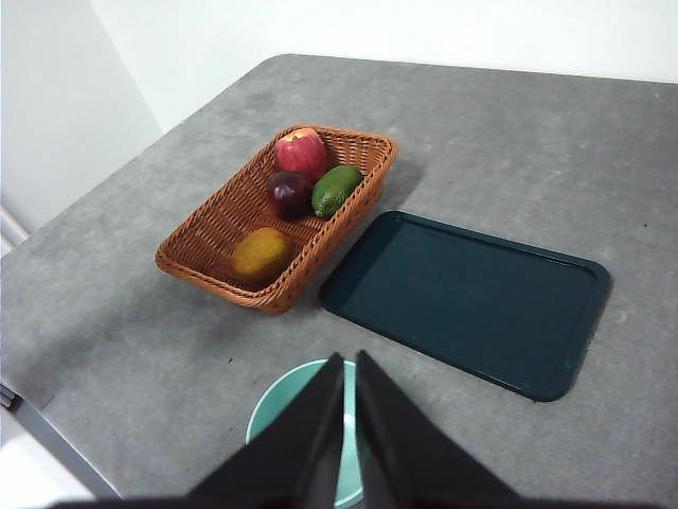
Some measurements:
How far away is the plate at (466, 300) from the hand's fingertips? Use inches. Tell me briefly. 15.2 inches away.
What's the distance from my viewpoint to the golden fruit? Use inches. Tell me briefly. Maybe 21.2 inches.
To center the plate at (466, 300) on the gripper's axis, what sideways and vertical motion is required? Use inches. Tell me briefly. Go 4.8 inches right and 5.9 inches down.
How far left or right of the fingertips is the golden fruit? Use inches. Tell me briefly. 3.8 inches left, approximately.
